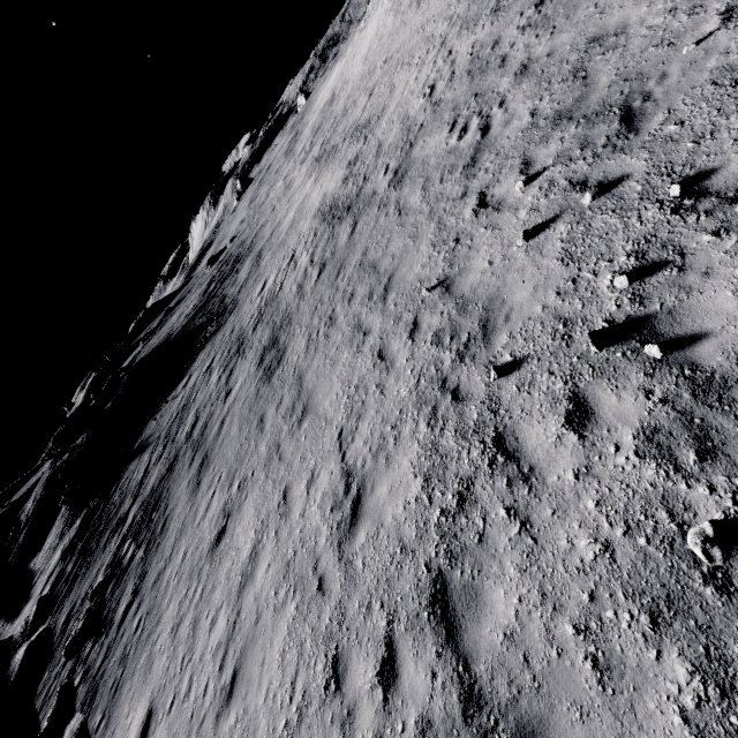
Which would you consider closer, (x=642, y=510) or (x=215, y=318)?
(x=642, y=510)

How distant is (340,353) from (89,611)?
15225 mm

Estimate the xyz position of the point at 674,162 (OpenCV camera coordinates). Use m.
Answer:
(4.29, -2.91, 5.20)

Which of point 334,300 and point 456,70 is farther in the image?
point 456,70

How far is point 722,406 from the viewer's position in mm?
3564

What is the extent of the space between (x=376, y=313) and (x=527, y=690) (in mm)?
7858

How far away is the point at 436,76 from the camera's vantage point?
50.4 ft

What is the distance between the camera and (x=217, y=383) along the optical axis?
18781 mm

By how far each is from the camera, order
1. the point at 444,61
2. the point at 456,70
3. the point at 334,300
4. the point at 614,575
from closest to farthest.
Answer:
the point at 614,575 < the point at 334,300 < the point at 456,70 < the point at 444,61

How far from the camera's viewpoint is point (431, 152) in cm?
1206

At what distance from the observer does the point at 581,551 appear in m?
3.87

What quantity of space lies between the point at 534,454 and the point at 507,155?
7.20m

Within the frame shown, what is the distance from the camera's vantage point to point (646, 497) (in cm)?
368

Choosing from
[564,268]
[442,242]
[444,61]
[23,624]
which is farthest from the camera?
[23,624]

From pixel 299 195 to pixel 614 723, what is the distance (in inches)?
1302

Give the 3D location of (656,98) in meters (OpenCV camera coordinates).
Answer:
(4.64, -4.36, 5.95)

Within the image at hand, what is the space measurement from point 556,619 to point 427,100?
1739 centimetres

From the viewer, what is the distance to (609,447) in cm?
413

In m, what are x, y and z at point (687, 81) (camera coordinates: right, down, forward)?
(4.87, -4.39, 5.64)

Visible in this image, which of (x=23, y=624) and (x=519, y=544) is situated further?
(x=23, y=624)

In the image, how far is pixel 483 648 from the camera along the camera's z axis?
4.14 meters

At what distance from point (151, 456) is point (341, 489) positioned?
58.2 feet

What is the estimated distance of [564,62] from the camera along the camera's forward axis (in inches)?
333
